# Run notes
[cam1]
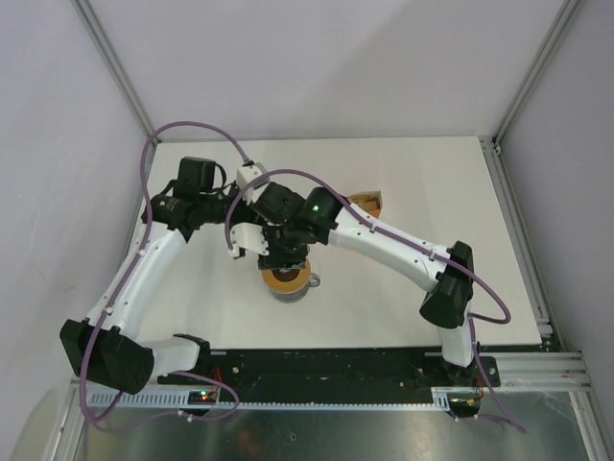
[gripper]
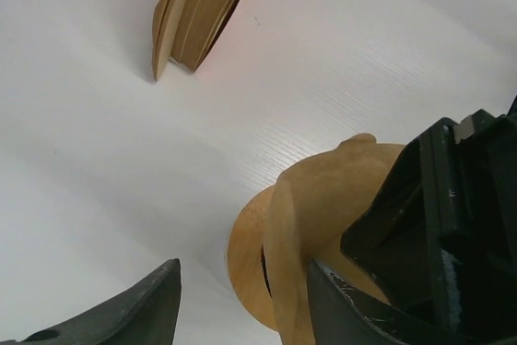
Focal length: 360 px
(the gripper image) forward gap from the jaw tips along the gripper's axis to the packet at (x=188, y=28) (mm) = 275
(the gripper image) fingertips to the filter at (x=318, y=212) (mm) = 55
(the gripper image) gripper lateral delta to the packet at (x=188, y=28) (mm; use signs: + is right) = -52
